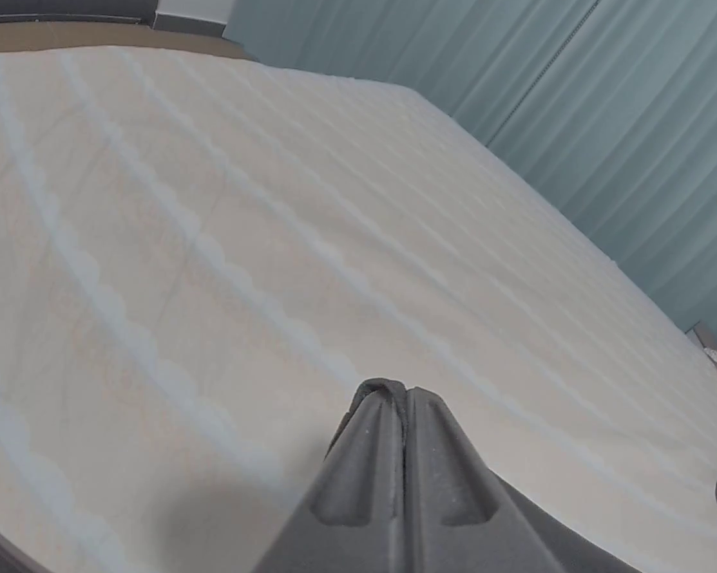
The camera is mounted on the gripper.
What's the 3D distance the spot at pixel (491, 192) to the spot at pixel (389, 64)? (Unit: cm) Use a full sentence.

The vector from the spot at pixel (491, 192) to the spot at pixel (389, 64) has a length of 99 cm.

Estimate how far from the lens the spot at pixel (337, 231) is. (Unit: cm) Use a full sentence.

The depth of the spot at pixel (337, 231) is 30 cm.

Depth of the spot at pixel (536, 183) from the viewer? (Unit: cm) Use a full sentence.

Looking through the camera, the spot at pixel (536, 183) is about 118 cm away.

